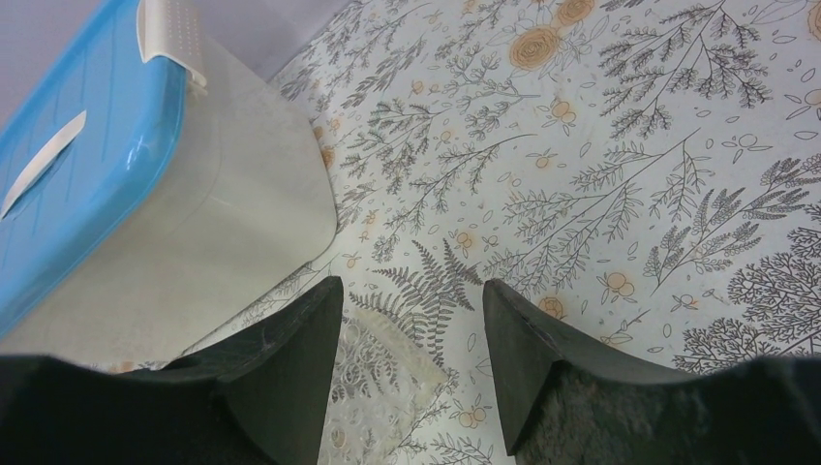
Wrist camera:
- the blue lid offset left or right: 178 mm left
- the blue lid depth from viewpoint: 232 mm
